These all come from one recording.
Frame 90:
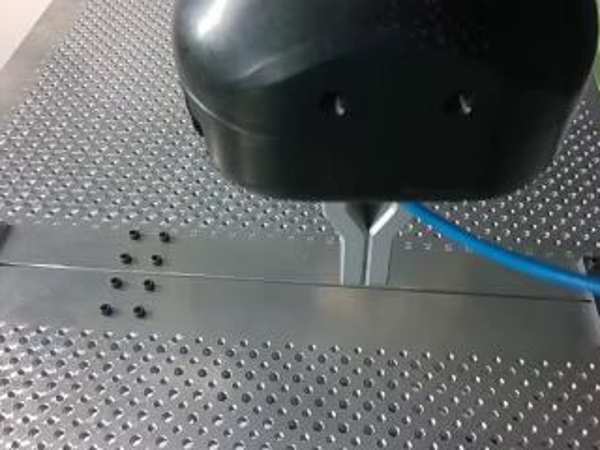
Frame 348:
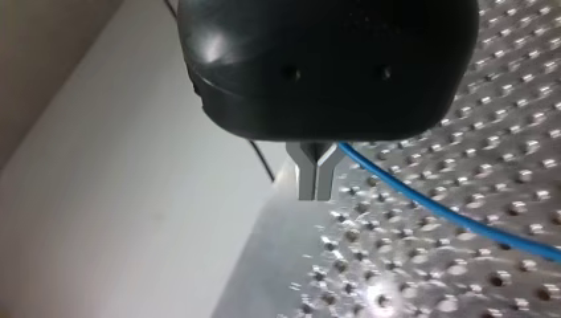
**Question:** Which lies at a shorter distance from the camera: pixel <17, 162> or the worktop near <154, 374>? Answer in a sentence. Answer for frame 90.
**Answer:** The closer one is the worktop near <154, 374>.

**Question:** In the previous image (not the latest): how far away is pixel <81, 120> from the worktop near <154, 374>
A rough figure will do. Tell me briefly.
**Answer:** 0.37 m

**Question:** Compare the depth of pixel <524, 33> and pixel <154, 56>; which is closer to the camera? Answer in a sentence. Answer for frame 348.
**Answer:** The closer one is pixel <524, 33>.

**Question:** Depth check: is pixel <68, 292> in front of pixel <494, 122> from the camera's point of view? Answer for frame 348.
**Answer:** no

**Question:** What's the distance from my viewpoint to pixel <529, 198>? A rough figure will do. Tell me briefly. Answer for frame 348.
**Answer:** Looks like 0.21 m.

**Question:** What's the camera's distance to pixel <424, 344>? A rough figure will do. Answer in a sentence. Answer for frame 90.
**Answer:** It's about 0.49 m away.

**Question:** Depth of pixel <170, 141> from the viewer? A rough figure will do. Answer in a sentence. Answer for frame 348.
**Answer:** That's 1.53 m.

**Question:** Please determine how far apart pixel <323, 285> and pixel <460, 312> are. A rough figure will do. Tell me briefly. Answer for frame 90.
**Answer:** Looks like 0.13 m.

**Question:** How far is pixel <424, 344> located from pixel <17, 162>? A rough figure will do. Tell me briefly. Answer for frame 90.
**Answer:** Roughly 0.49 m.

